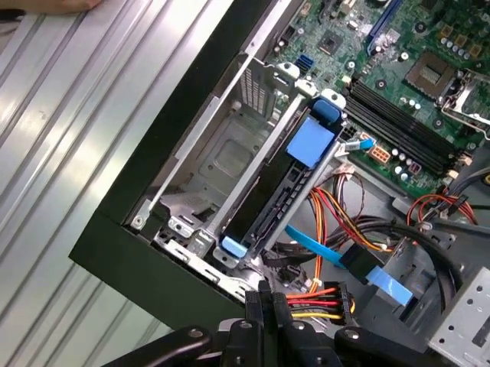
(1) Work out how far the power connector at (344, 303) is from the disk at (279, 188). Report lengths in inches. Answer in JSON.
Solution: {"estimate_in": 3.1}
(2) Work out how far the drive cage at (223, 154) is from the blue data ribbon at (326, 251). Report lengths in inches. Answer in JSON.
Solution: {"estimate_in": 6.7}
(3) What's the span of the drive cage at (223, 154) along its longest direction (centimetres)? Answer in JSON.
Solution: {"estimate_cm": 13.7}
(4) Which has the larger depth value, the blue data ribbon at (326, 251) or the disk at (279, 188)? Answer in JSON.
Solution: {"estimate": "blue data ribbon"}
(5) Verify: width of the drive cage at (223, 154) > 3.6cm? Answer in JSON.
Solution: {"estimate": true}
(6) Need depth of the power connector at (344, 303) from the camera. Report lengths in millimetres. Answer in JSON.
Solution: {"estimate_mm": 168}
